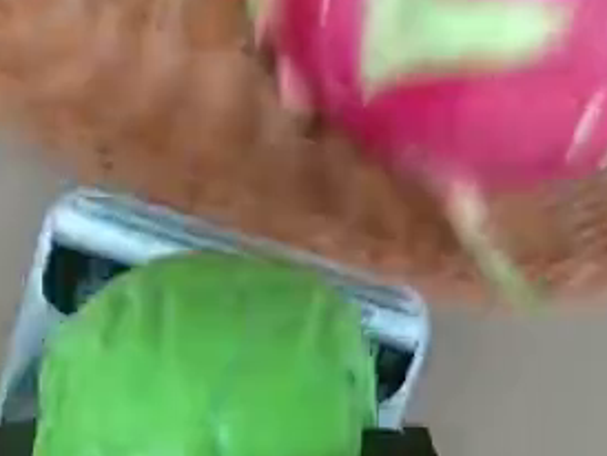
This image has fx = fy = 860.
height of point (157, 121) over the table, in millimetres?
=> It's 42 mm up.
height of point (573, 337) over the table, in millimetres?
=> Its height is 0 mm.
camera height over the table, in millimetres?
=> The camera is at 319 mm.
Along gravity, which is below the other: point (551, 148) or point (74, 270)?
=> Point (74, 270) is lower.
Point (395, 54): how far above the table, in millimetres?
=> Its height is 117 mm.
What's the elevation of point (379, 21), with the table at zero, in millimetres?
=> It's 113 mm up.
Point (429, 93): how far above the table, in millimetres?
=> Its height is 114 mm.
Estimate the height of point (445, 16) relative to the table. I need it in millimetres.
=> It's 125 mm up.
